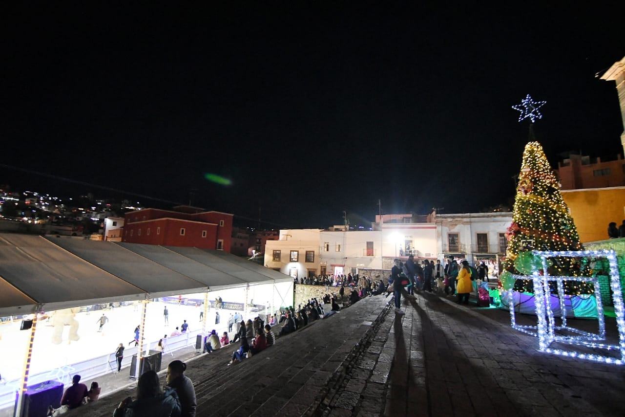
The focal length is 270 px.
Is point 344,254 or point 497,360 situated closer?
point 497,360

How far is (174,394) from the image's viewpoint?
260 centimetres

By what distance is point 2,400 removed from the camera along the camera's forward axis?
5699 millimetres

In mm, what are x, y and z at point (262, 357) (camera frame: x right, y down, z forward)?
(-866, 2593, 4738)

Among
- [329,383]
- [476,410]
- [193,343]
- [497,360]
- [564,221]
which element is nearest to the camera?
[476,410]

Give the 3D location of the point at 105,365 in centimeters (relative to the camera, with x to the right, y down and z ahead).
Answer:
(-573, 433, 749)

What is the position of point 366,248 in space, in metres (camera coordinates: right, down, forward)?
(5.69, 4.13, 28.33)

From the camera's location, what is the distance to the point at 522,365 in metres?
3.73

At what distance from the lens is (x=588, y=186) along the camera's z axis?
87.6 feet

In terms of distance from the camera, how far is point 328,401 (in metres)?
2.90

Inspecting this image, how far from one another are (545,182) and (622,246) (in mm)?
2562

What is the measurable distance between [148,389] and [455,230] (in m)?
26.4

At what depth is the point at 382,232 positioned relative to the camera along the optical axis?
2783 cm

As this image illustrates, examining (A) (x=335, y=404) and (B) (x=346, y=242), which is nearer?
(A) (x=335, y=404)

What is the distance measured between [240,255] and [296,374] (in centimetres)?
4593

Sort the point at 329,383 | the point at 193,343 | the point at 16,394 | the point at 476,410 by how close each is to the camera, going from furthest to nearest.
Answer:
the point at 193,343 > the point at 16,394 > the point at 329,383 > the point at 476,410

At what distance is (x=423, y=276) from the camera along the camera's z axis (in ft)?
45.6

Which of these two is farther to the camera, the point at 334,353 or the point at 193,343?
the point at 193,343

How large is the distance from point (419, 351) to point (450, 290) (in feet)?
25.6

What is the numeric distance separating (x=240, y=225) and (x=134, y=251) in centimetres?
5734

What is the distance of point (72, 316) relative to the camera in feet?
27.0

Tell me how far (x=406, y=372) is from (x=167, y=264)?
29.7 feet

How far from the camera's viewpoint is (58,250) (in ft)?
24.9
